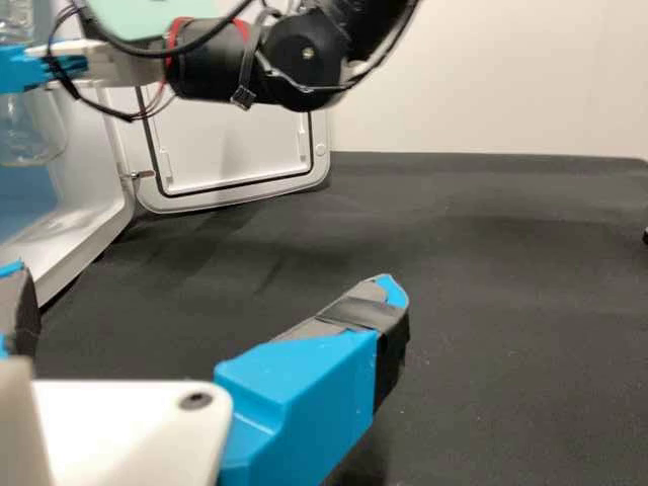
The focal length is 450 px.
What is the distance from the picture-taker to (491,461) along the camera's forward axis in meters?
0.250

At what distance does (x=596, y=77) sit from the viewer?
0.683 metres

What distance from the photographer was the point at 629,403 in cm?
28.3

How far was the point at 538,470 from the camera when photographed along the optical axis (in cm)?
24.4

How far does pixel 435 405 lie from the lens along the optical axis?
0.286 meters

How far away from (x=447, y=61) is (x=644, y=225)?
1.229 ft

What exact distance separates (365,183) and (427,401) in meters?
0.425

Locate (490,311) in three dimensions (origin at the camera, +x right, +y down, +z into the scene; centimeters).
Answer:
(13.9, 5.5, 37.4)

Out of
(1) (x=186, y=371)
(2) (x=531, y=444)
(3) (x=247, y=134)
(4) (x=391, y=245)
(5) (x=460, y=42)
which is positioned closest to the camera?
(2) (x=531, y=444)

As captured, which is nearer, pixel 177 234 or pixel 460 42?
pixel 177 234

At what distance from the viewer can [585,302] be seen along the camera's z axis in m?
0.381

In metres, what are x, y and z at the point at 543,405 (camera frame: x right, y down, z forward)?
(0.137, 0.100, 0.284)

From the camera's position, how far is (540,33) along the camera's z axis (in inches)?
26.53

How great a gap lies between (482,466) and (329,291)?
7.71 inches

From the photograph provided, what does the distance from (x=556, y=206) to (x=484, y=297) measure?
9.71 inches

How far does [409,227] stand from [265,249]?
169 millimetres

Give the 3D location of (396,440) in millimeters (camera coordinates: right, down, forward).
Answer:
(43, 113, 263)

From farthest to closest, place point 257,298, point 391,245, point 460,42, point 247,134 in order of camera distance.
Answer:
point 460,42, point 247,134, point 391,245, point 257,298

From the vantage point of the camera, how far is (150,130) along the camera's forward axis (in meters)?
0.535

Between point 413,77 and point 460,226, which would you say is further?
point 413,77

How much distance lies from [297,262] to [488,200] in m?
0.284

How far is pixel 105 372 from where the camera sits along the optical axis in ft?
1.065

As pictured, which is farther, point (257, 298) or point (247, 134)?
point (247, 134)
